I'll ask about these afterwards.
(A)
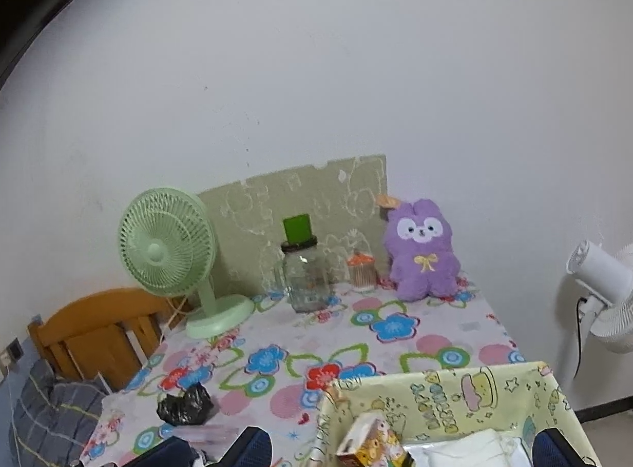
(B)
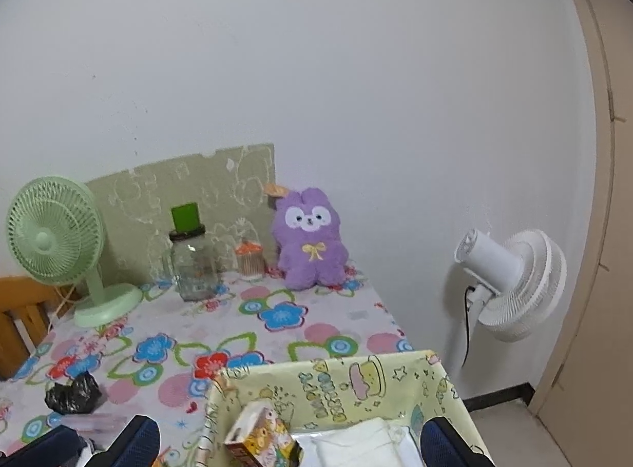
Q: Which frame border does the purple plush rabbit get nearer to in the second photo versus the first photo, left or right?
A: Left.
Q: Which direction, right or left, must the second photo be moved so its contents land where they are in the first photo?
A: Right.
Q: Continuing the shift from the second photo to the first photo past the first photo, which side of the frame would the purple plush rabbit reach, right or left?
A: Right.
